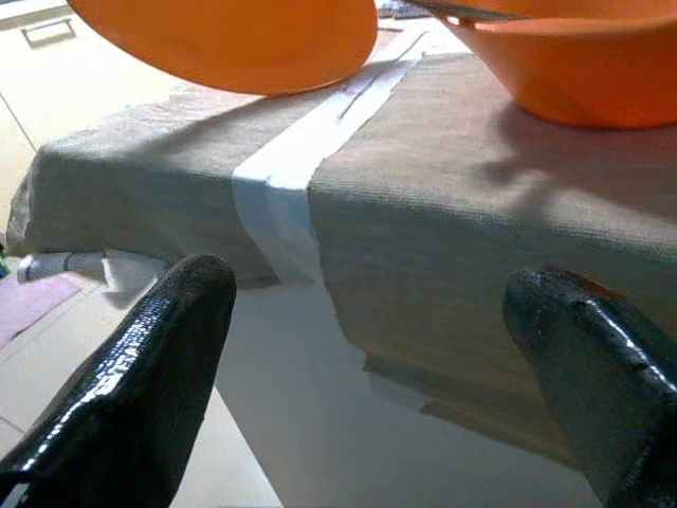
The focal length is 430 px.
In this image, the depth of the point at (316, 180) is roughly 21.1 cm.
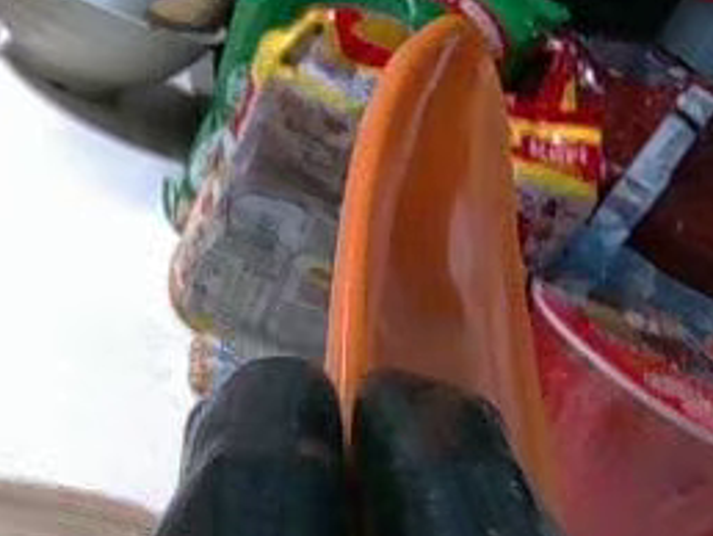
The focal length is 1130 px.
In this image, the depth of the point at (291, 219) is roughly 46.9 cm.
